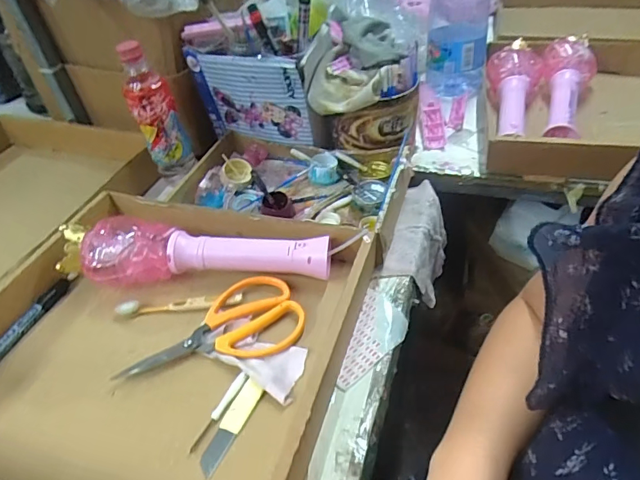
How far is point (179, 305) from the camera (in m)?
0.493
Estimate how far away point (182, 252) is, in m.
0.492
